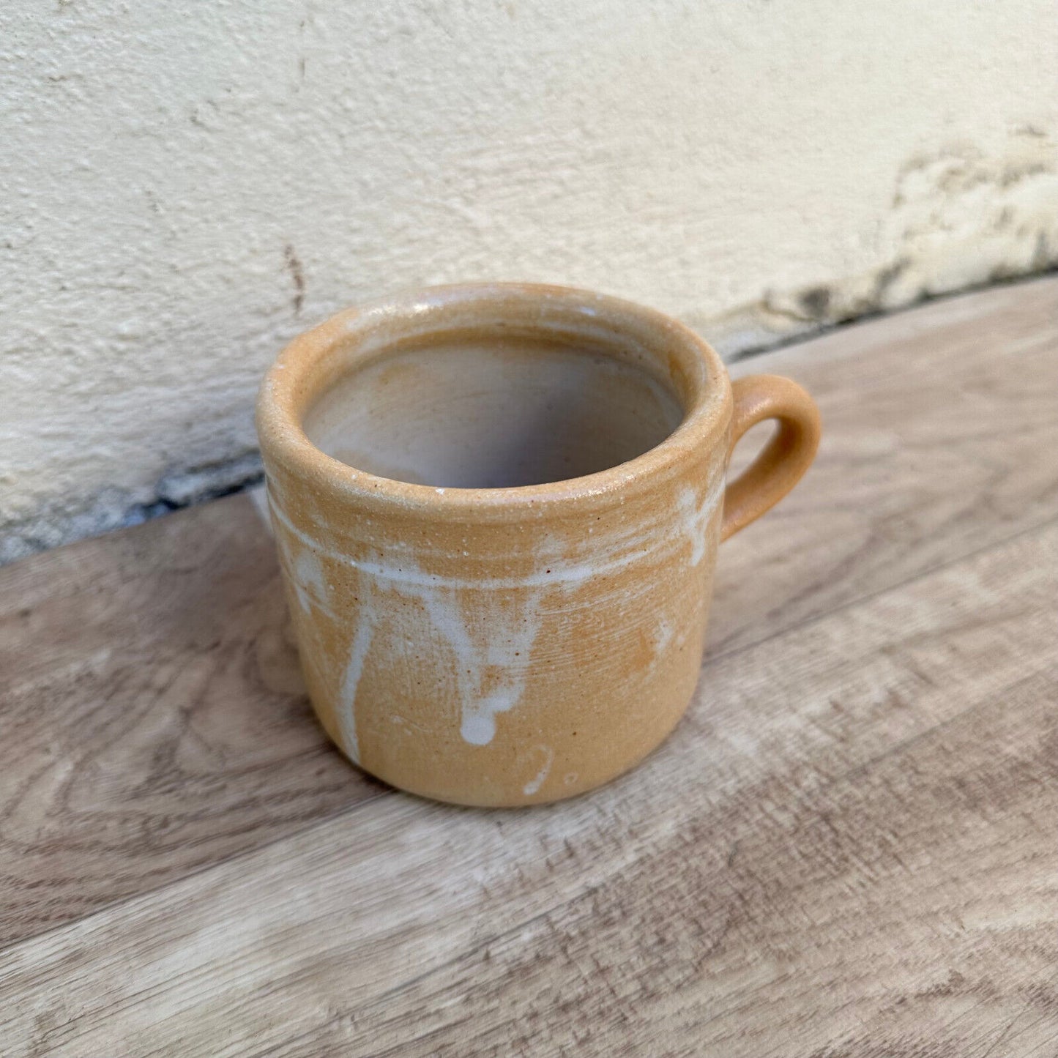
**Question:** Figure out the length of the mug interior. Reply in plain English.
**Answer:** Probably 7.9 cm.

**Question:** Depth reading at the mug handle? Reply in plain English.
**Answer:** It's roughly 30.3 cm from the lens.

